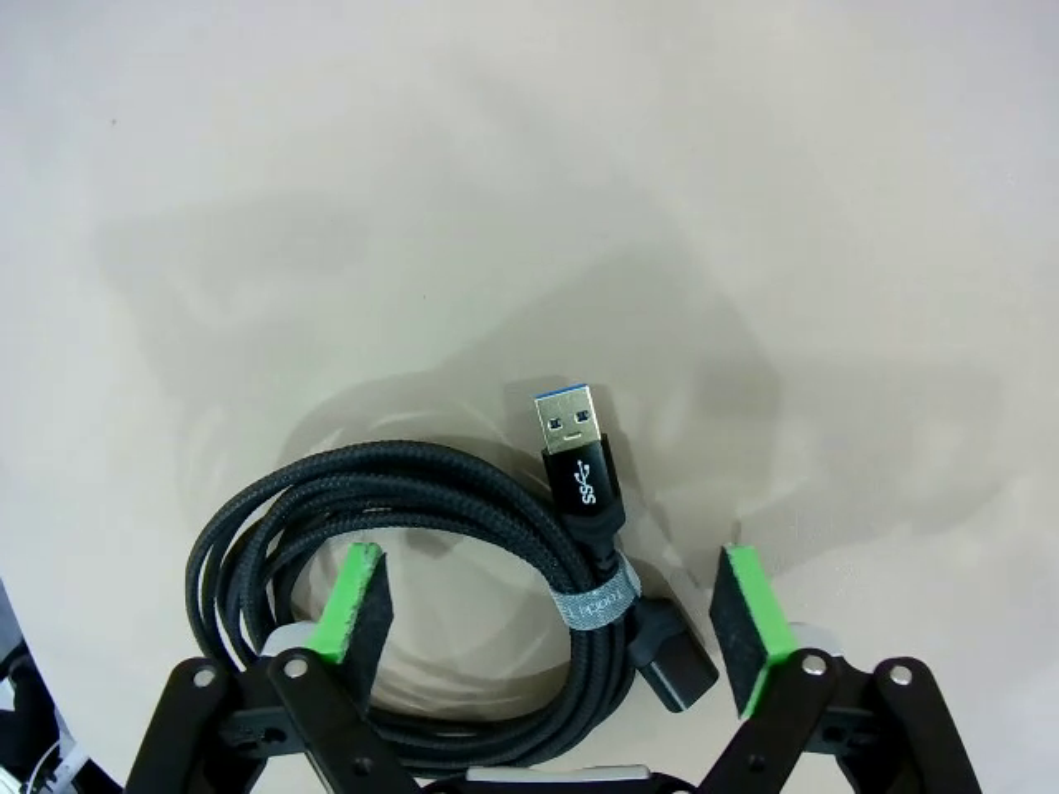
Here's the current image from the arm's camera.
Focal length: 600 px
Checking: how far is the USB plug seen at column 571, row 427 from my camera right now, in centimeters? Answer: 12.7 cm
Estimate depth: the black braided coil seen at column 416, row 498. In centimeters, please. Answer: 13.4 cm
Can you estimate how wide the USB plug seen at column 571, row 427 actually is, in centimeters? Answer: 1.4 cm
